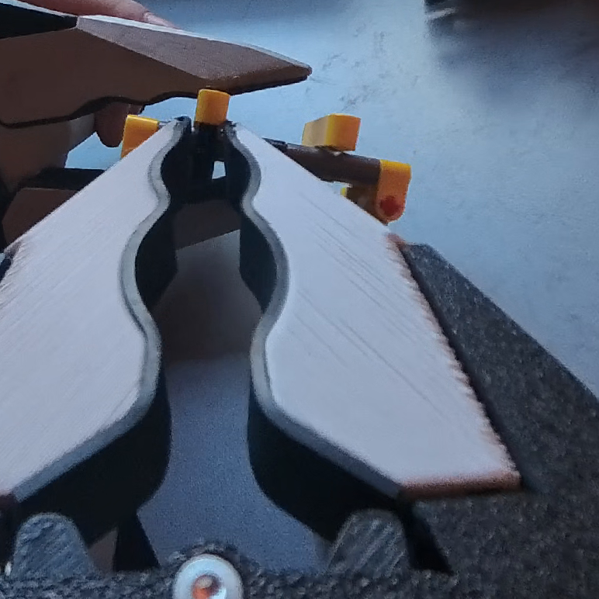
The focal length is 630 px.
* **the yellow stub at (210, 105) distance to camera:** 14.0 cm
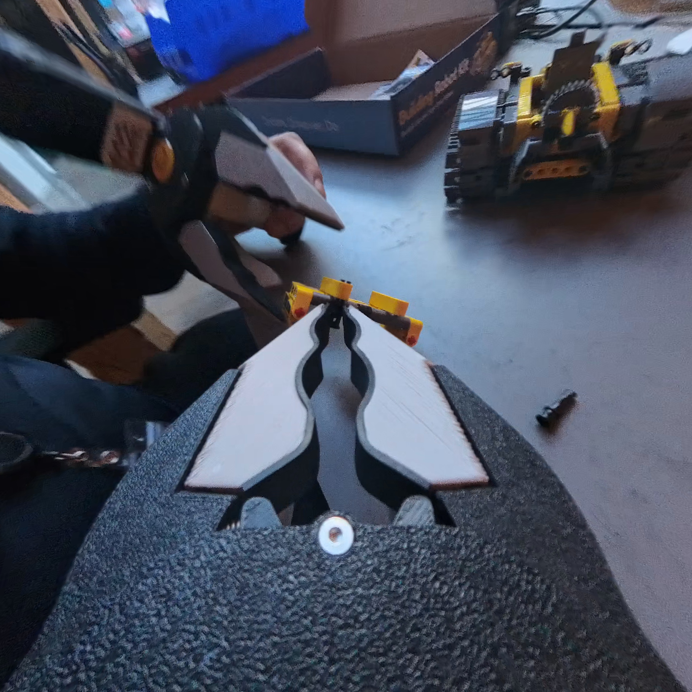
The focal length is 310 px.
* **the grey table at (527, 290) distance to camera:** 20.6 cm
